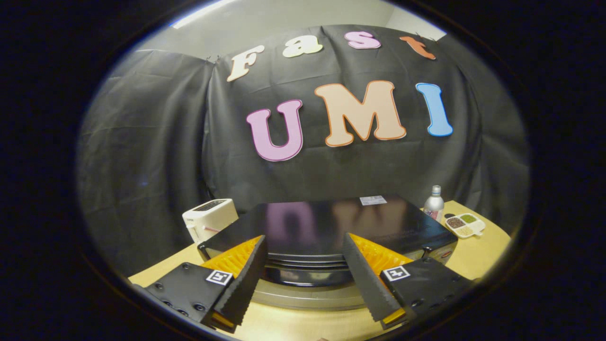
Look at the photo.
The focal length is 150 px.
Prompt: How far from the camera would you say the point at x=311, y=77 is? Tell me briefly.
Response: 58.9 cm from the camera.

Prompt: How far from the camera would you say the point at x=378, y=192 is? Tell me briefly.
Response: 59.9 cm from the camera.

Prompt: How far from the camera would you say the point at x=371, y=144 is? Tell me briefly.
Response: 57.5 cm from the camera.

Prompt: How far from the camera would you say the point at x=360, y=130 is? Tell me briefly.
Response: 57.5 cm from the camera.

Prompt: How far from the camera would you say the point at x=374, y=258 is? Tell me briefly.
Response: 9.2 cm from the camera.

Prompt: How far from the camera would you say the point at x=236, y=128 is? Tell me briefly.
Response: 71.6 cm from the camera.

